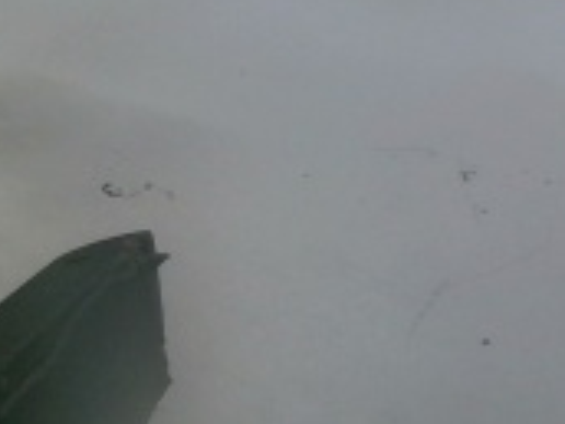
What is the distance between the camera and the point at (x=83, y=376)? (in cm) 7.9
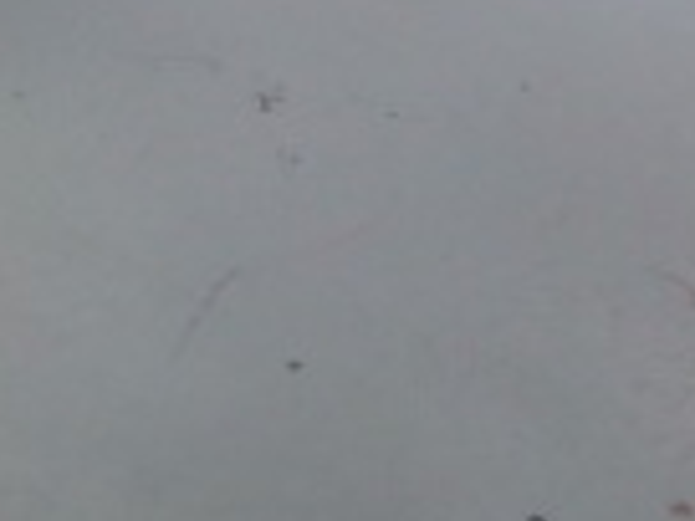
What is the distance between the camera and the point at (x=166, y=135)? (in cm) 24.8
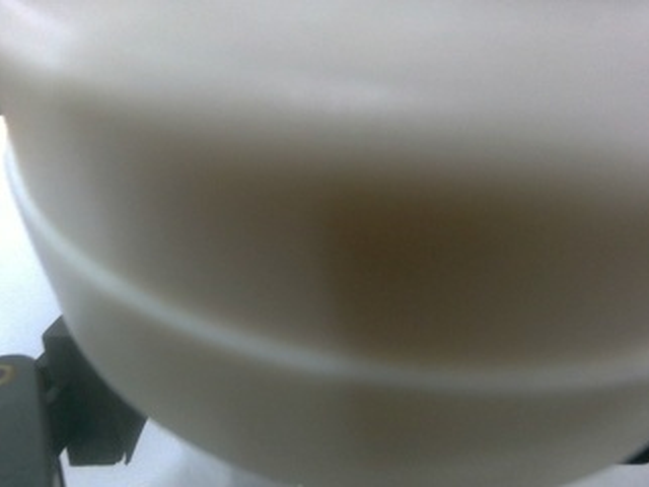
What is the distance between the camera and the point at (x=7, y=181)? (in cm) 20.3
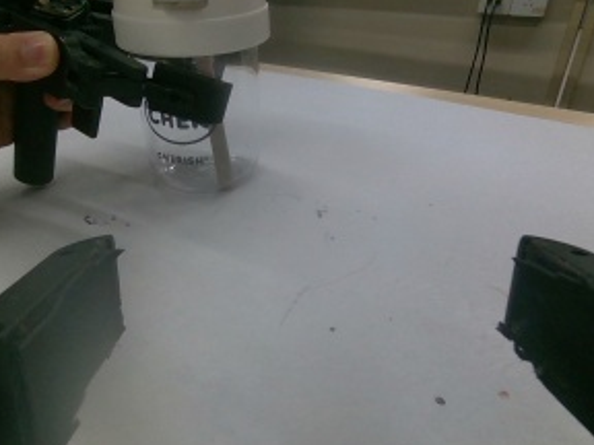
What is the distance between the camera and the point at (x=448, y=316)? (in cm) 18.7
